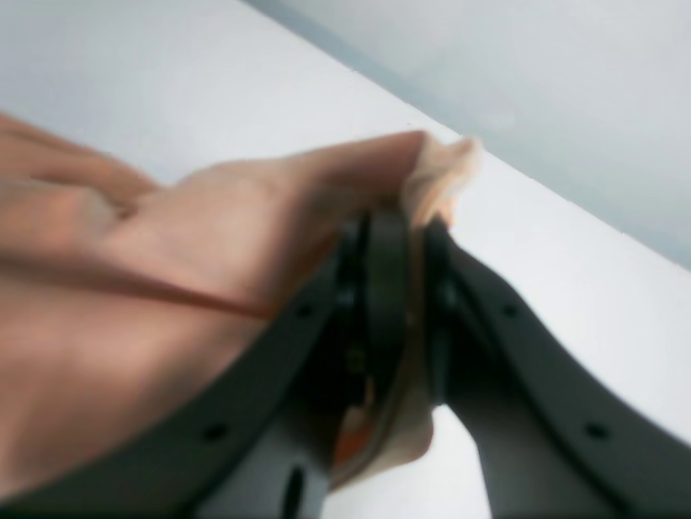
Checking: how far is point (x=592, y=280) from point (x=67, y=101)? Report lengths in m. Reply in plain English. The 3D distance between point (x=592, y=280) and point (x=67, y=101) comes to 0.538 m.
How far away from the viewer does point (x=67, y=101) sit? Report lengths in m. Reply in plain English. In this image, the depth of point (x=67, y=101) is roughly 0.442 m.
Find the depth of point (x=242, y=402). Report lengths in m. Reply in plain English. From the viewpoint of this photo, point (x=242, y=402) is 0.066 m away.
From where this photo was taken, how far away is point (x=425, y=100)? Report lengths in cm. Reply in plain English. The distance from the camera to point (x=425, y=100) is 65.9 cm.
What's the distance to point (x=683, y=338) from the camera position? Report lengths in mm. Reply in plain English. The estimated depth of point (x=683, y=338) from the camera is 465 mm.
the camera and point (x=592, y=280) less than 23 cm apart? No
